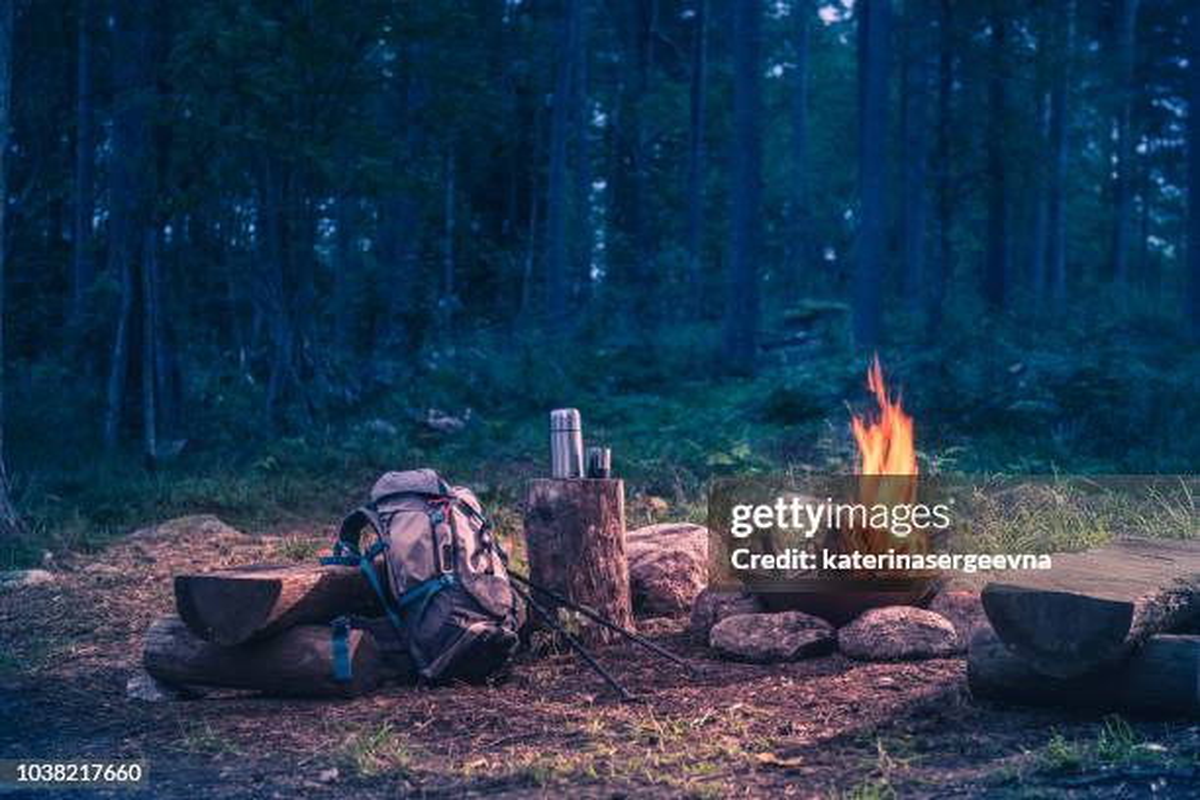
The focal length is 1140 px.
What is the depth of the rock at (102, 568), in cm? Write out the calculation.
Edges: (82, 570), (122, 570)
True size across the line of sight ≈ 27.8 cm
Apparent size = 122 - 82 = 40 px
Distance = focal length · true size / apparent size = 1140 · 27.8 / 40 = 792.3 cm
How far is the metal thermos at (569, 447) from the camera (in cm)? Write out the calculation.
Edges: (566, 408), (567, 479)
True size across the line of sight ≈ 37.9 cm
Apparent size = √((567 - 566)² + (479 - 408)²) = 71 px
Distance = focal length · true size / apparent size = 1140 · 37.9 / 71 = 608.5 cm
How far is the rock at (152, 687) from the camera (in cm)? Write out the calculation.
Edges: (125, 682), (179, 695)
True size across the line of sight ≈ 25.6 cm
Apparent size = √((179 - 125)² + (695 - 682)²) = 56 px
Distance = focal length · true size / apparent size = 1140 · 25.6 / 56 = 521.1 cm
